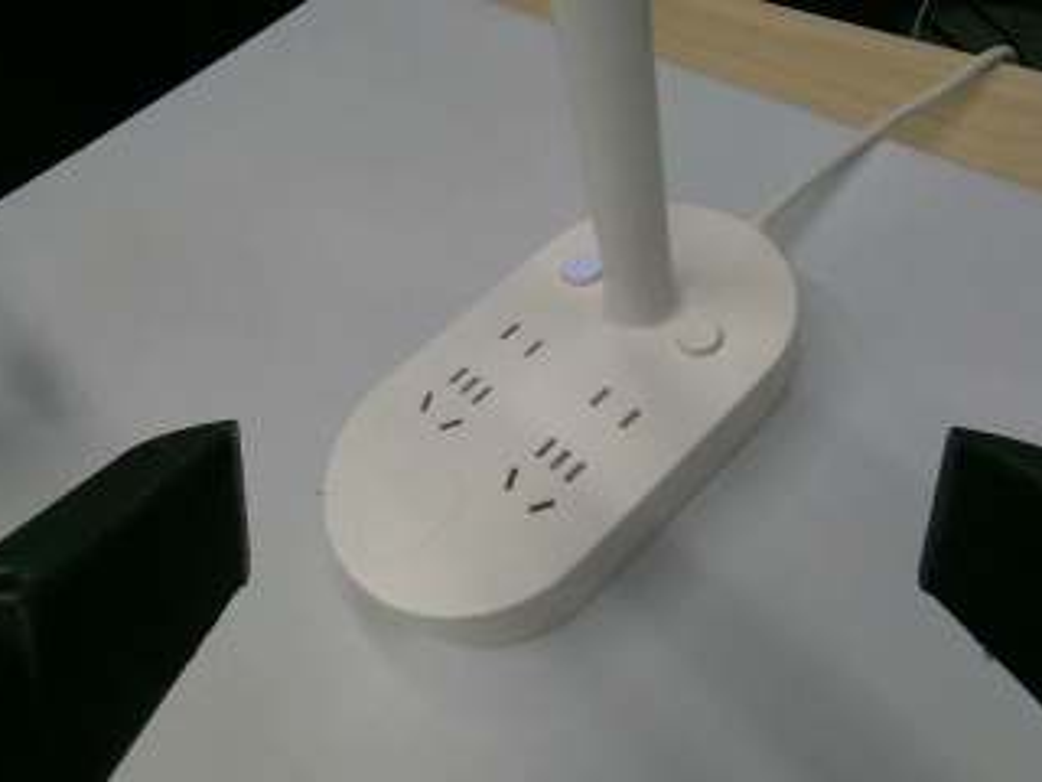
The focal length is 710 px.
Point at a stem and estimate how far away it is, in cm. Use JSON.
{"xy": [617, 148], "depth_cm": 18.0}
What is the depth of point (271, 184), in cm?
38.9
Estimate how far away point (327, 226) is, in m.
0.355
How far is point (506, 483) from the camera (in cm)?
21.3
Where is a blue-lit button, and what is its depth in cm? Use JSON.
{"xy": [577, 265], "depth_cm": 25.2}
